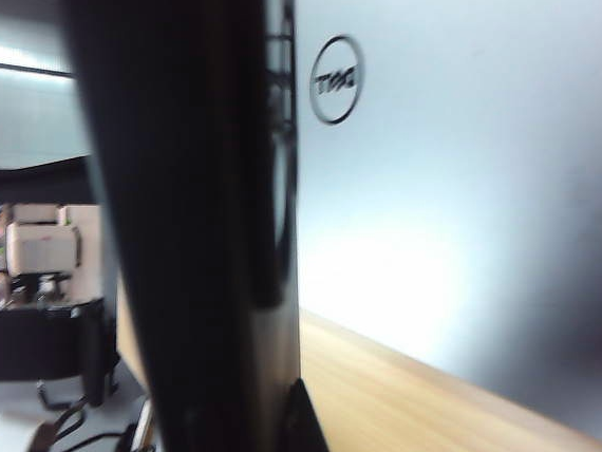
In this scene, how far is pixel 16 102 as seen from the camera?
11.952ft

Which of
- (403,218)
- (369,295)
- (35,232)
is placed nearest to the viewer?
(403,218)

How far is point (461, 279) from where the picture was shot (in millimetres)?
164

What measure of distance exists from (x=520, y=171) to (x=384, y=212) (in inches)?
2.44

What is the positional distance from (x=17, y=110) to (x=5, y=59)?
397 millimetres

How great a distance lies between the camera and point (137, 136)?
0.154 feet

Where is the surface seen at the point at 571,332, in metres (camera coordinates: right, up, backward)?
(0.075, -0.029, -0.132)

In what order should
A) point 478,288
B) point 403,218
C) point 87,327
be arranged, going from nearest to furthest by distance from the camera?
point 478,288
point 403,218
point 87,327

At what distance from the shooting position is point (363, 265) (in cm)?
20.8

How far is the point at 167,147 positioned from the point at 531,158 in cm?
12.4

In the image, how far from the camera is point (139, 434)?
1.071ft

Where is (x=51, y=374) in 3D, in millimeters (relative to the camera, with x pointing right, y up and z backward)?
(-1487, -883, -2937)

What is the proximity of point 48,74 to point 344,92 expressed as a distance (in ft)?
13.32

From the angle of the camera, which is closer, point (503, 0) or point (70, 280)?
point (503, 0)

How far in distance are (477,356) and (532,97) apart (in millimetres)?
84

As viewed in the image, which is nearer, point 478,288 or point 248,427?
point 248,427

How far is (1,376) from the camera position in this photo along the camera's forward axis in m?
2.85

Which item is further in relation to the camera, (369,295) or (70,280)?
(70,280)

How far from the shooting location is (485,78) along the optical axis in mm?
153

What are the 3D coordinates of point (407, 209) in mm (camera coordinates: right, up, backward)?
(41, 6, -185)

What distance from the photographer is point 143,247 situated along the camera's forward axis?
51mm

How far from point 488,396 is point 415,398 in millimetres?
39

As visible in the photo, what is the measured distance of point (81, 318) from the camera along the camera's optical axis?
9.170 feet
